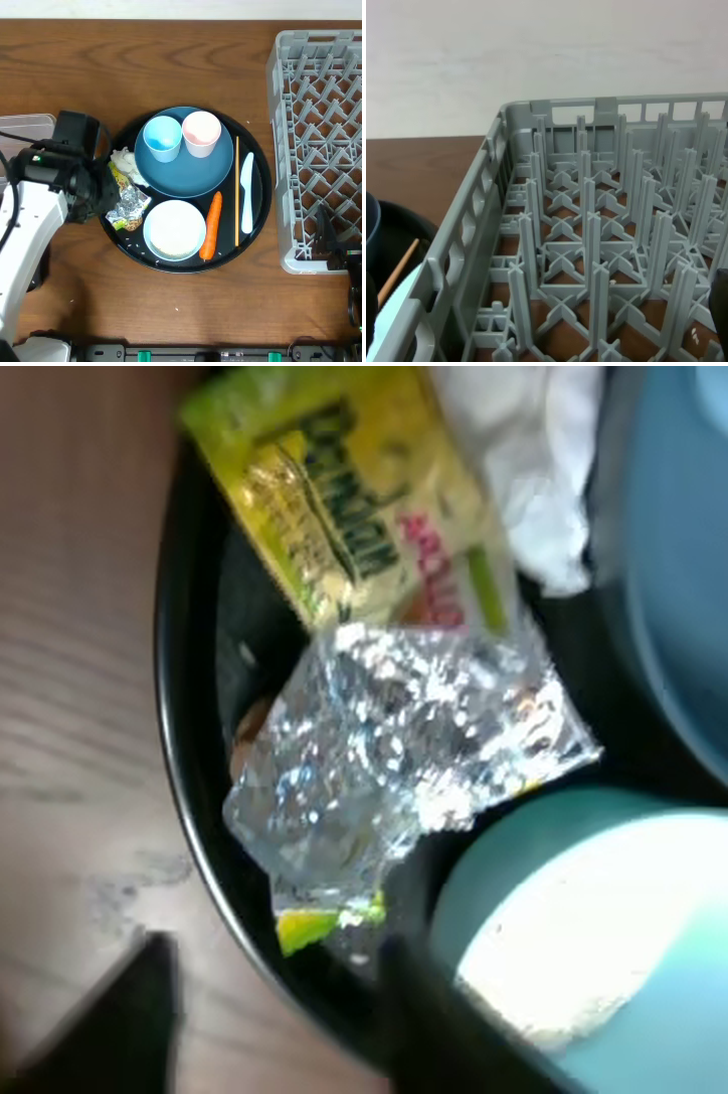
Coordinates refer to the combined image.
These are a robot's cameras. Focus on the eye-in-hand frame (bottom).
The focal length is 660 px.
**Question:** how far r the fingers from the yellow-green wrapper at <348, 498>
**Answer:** 0.107 meters

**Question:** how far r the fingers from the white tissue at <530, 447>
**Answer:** 0.132 meters

